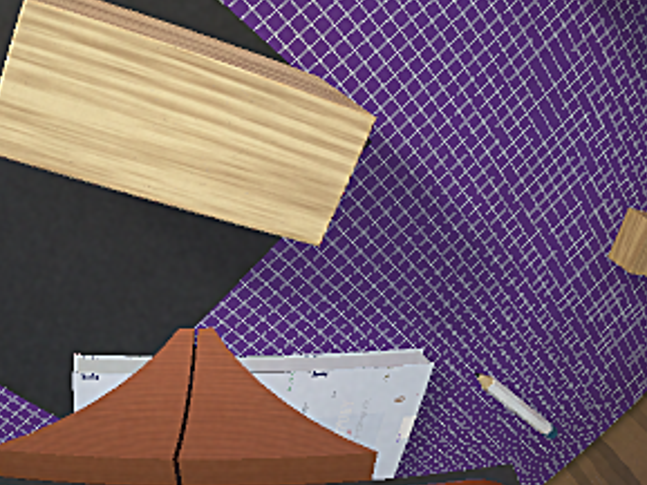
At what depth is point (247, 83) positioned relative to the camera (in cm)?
21.0

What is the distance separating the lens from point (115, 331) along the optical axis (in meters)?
0.323

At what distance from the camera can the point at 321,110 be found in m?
0.223

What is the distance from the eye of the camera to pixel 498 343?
416 millimetres

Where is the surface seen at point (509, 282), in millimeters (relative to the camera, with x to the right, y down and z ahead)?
(119, 27, 394)

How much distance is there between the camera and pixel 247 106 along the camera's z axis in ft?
0.700

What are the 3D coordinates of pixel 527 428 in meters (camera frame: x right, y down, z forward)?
(0.164, 0.149, 0.475)

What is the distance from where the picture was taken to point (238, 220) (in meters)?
0.232

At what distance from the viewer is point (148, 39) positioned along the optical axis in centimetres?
19.3

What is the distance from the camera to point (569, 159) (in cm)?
36.6

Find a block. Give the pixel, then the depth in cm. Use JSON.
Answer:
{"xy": [173, 117], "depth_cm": 20.7}
